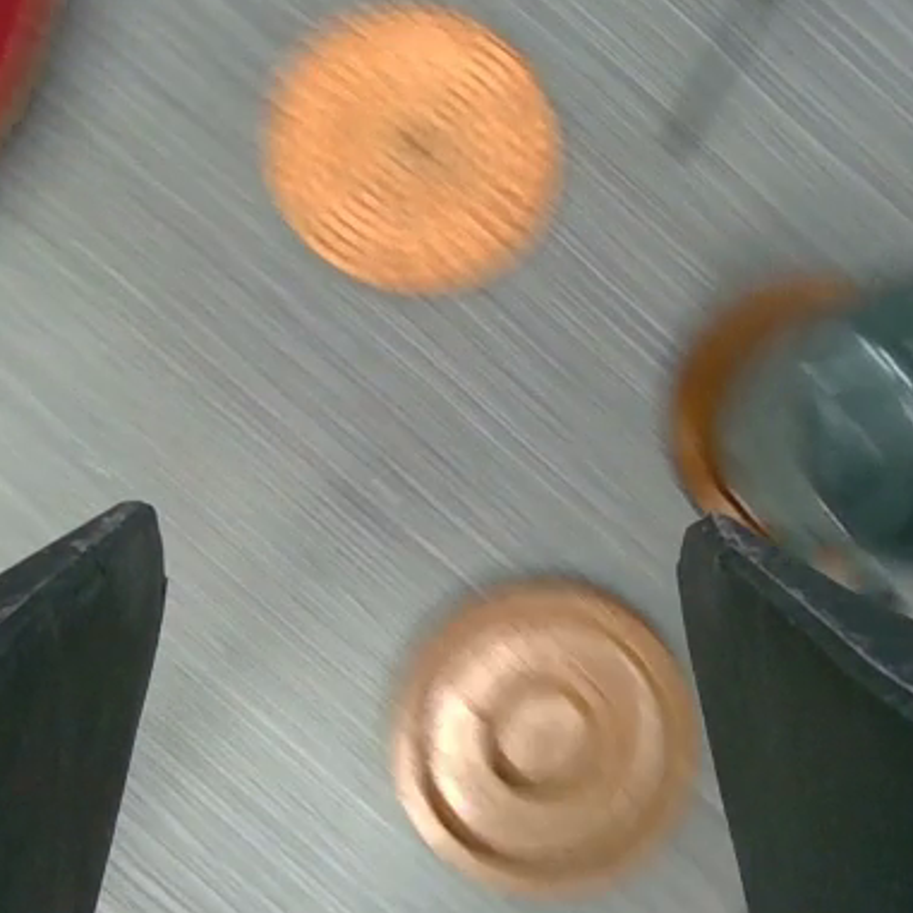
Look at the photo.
Query: How wide do my fingers need to spread to hold the round woven straw-coloured coaster seen at (413,128)? I need it in centimeters. Round it. Say it as you would aloud.
Result: Eleven centimetres.
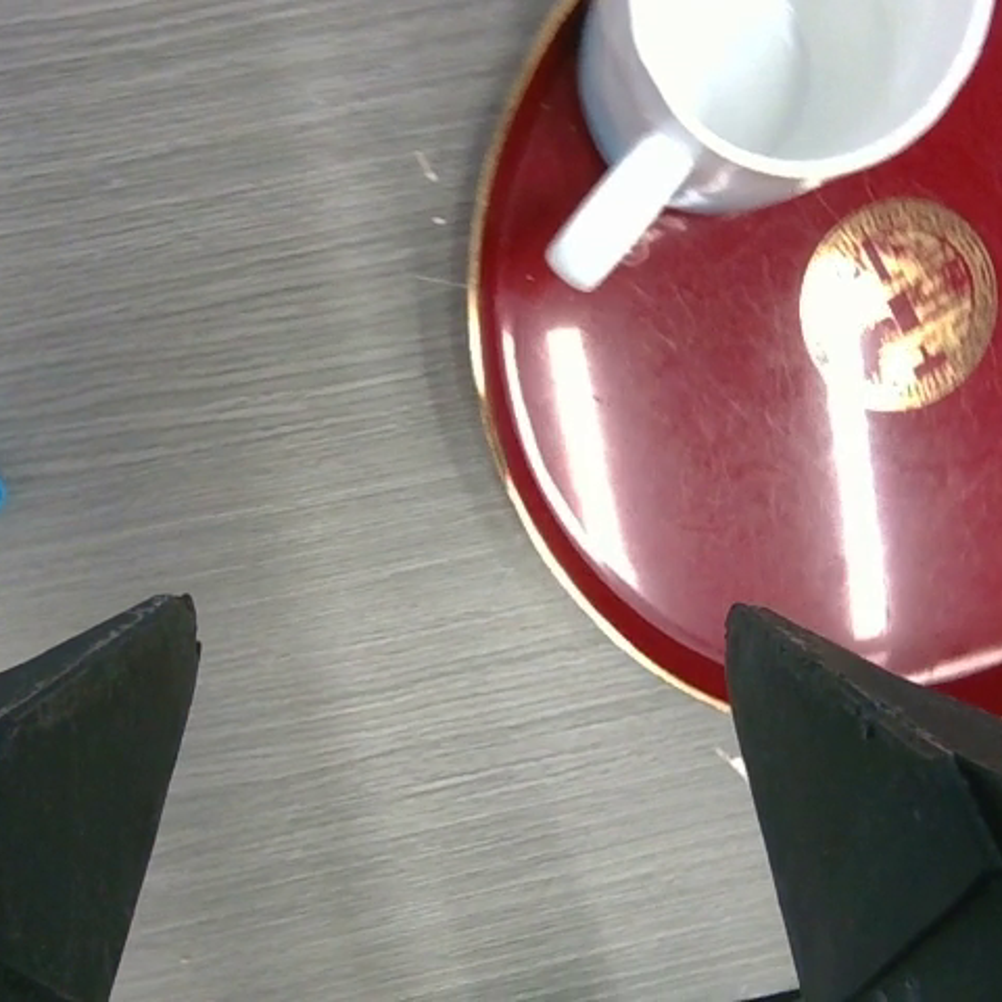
Query: How wide do my fingers need to spread to hold the gold emblem? I need it in centimeters. Round it. Say it as you would aloud.
Result: Seven centimetres.
